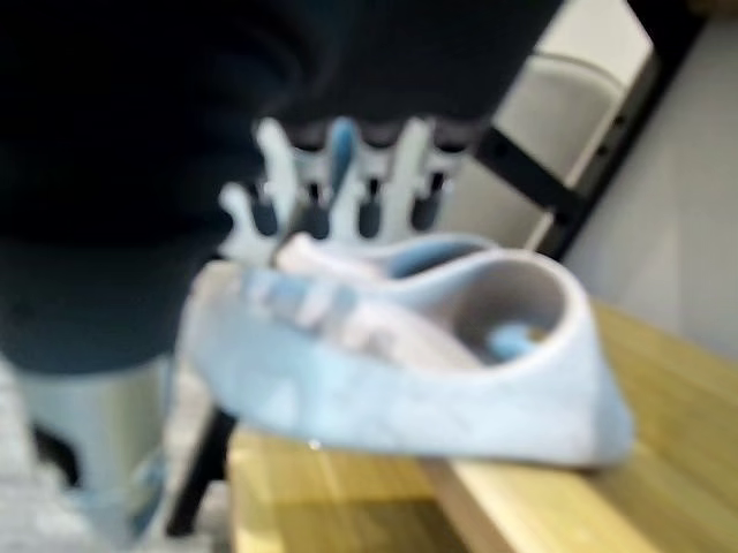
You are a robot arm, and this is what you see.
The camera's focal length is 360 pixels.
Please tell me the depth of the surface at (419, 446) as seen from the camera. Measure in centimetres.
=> 13.6 centimetres
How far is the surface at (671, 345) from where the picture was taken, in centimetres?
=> 31.5 centimetres
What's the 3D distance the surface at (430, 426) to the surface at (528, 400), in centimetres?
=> 4.3 centimetres
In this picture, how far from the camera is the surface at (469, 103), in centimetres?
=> 8.2 centimetres
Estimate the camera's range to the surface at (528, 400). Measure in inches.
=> 5.7 inches
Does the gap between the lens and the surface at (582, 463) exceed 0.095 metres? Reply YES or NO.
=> YES
